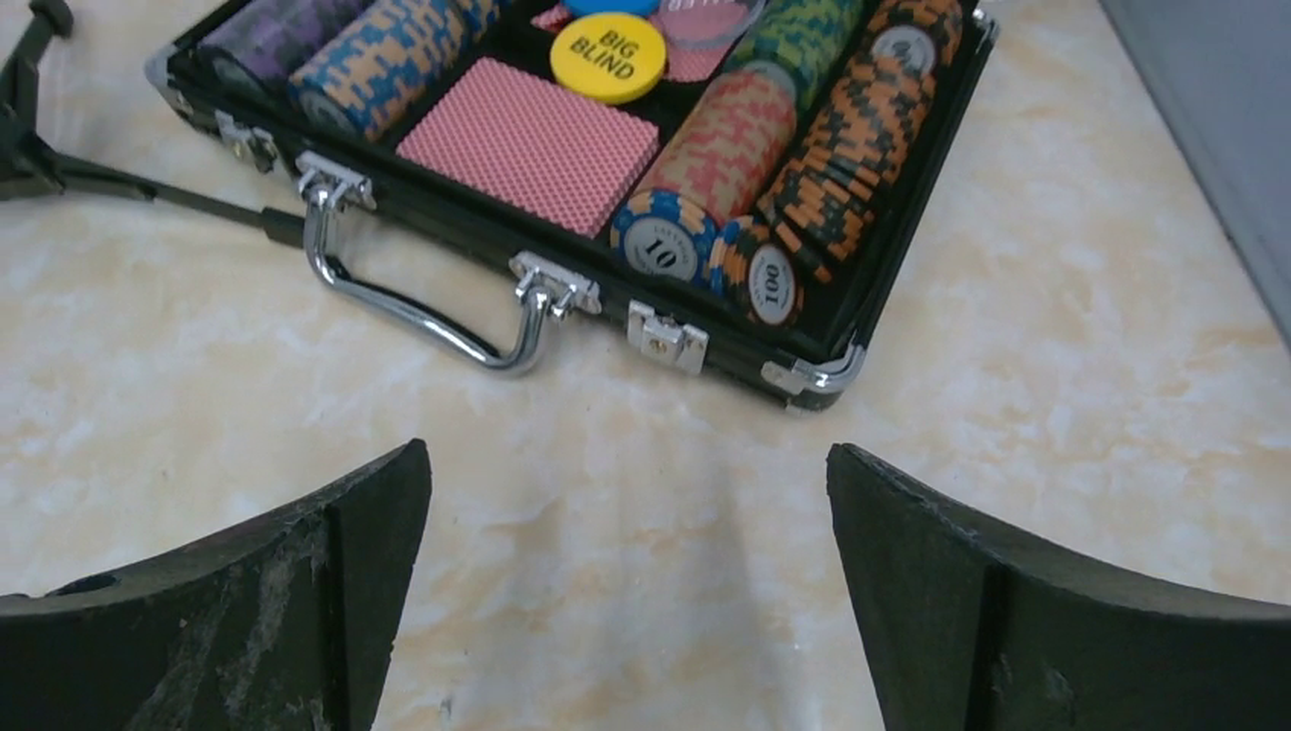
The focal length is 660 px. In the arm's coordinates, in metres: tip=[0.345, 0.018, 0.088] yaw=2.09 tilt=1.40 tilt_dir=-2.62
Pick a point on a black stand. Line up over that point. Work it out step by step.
Black stand: at (41, 171)
Going straight down, the gripper lands at: (630, 550)
Error right in the image ≈ -0.228 m
Error up in the image ≈ 0.136 m
Image right, in the arm's axes = (cos(yaw), sin(yaw)) = (cos(2.09), sin(2.09)) = (-0.496, 0.868)
Image up, in the arm's axes = (-sin(yaw), cos(yaw)) = (-0.868, -0.496)
Move = error right × image right + error up × image up = -0.228 × (-0.496, 0.868) + 0.136 × (-0.868, -0.496) = (-0.005, -0.265) m
New position = tip + move = (0.345, 0.018) + (-0.005, -0.265) = (0.340, -0.247) m
Length of the move = √((-0.005)² + (-0.265)²) = 0.265 m
Lined up to begin with (within 0.02 m)? 0.265 ≥ 0.02, so no
